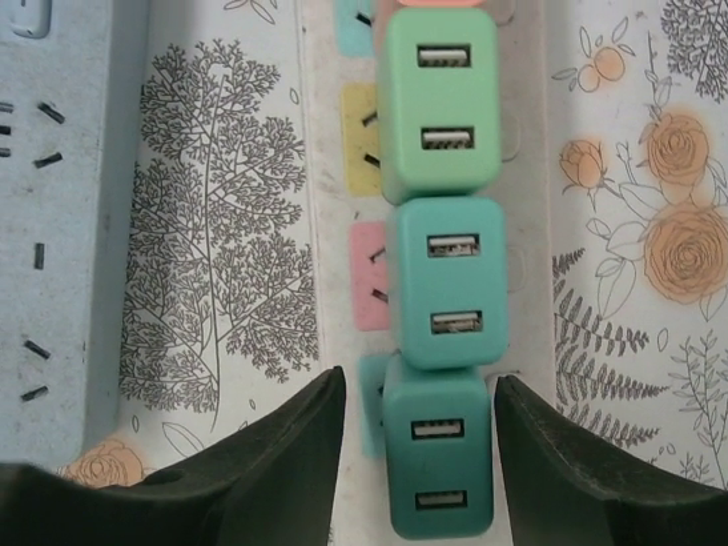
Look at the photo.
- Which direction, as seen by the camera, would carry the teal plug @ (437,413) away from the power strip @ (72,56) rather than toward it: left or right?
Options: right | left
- right
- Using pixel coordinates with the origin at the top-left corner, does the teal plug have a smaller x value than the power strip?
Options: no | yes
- no
